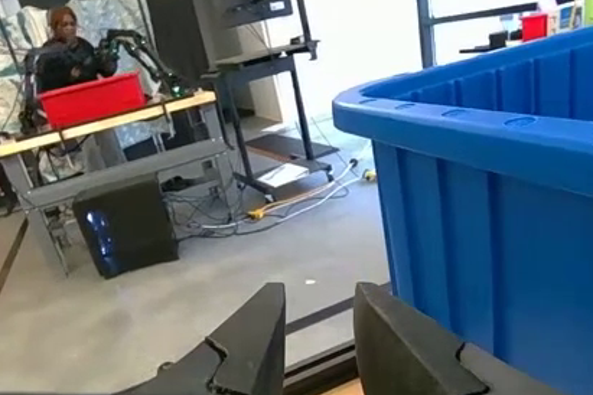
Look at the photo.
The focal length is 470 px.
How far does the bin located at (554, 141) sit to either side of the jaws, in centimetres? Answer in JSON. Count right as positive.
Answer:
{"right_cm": 6.3}
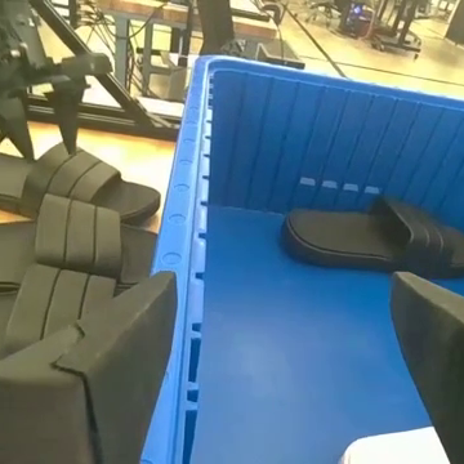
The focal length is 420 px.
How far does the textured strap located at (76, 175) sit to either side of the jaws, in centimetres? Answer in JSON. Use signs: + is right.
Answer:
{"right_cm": -20.8}
